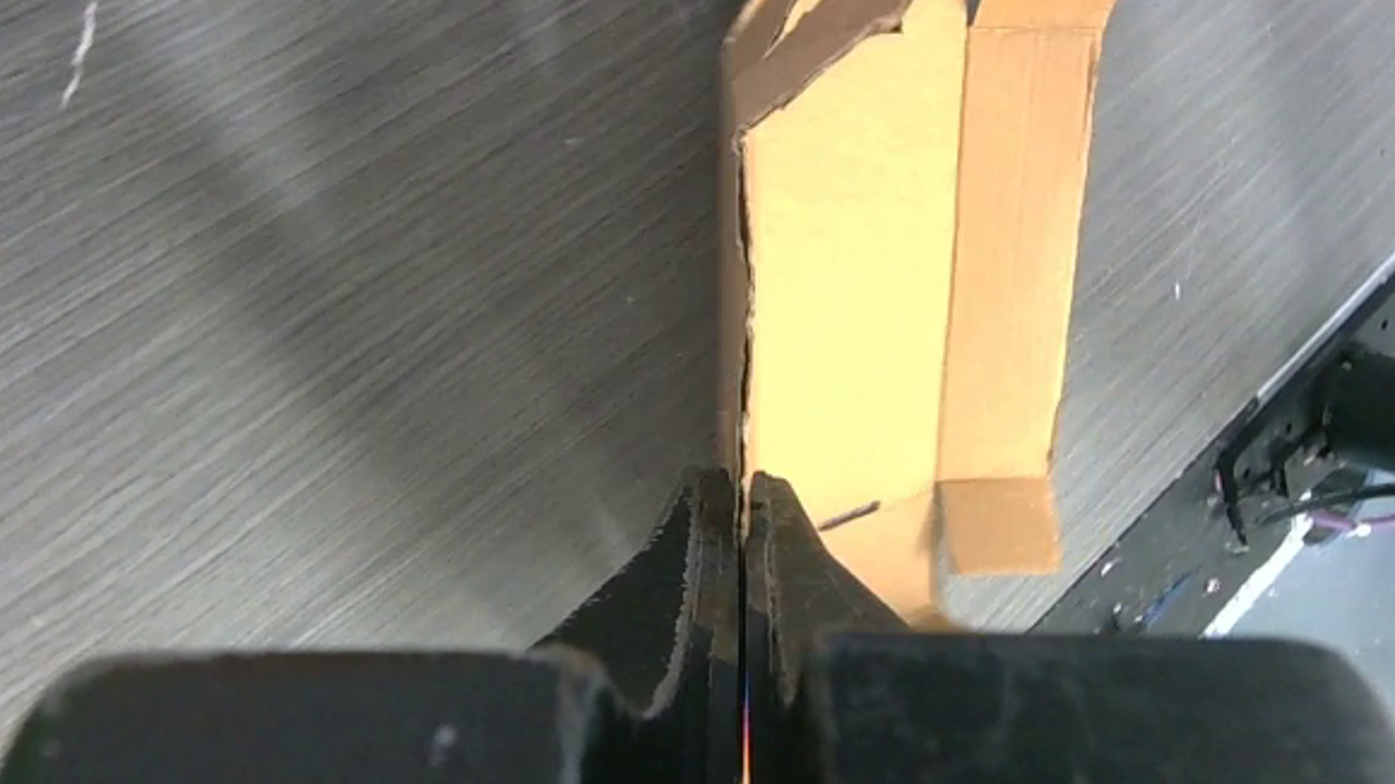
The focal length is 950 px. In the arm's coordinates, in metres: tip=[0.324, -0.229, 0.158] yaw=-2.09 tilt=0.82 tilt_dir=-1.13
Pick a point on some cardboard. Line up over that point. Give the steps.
Cardboard: at (907, 140)
Spot straight below the gripper: (474, 334)
Gap right in the picture ~ 0.151 m
Gap up in the picture ~ 0.054 m
Picture right, in the arm's axes = (cos(yaw), sin(yaw)) = (cos(-2.09), sin(-2.09)) = (-0.496, -0.868)
Picture up, in the arm's axes = (-sin(yaw), cos(yaw)) = (0.868, -0.496)
Move = gap right * picture right + gap up * picture up = 0.151 * (-0.496, -0.868) + 0.054 * (0.868, -0.496) = (-0.028, -0.158) m
Target = tip + move = (0.324, -0.229) + (-0.028, -0.158) = (0.296, -0.387) m
Distance to move = sqrt((-0.028)**2 + (-0.158)**2) = 0.160 m
Already lined up (within 0.02 m)? 0.160 >= 0.02, so no
